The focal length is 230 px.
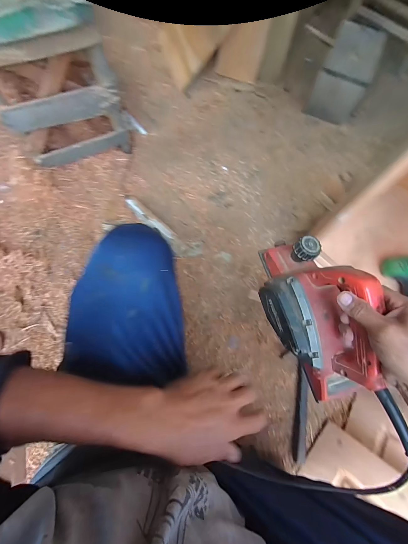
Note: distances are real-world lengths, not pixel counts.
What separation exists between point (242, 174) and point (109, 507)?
3.021ft

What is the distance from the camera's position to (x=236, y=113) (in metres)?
1.03

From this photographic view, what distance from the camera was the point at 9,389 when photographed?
0.705ft

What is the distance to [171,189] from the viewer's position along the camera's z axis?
83.8 centimetres

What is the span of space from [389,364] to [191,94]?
1.21m

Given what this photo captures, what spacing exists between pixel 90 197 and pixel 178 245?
0.37 m

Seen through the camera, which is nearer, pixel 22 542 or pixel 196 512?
pixel 22 542

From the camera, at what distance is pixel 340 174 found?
91.0 cm

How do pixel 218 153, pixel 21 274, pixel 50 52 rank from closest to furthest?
pixel 50 52, pixel 21 274, pixel 218 153

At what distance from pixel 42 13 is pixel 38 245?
0.52 meters

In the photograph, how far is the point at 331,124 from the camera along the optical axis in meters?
1.04

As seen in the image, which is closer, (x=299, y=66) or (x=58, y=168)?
(x=58, y=168)

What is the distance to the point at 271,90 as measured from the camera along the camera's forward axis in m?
1.07

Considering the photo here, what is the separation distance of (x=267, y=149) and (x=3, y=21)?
814 millimetres

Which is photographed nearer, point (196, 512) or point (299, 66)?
point (196, 512)

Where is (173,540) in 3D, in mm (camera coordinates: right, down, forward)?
(-22, 197, 170)

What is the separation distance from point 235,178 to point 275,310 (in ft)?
2.11

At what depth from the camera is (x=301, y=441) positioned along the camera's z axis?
584mm

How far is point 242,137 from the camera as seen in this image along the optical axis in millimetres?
971

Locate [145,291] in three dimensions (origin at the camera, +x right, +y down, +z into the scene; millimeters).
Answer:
(-72, 24, 285)

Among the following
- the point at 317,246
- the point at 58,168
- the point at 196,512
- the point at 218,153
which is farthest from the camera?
the point at 218,153

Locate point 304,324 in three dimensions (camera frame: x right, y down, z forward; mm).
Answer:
(146, 77, 339)

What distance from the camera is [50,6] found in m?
0.42
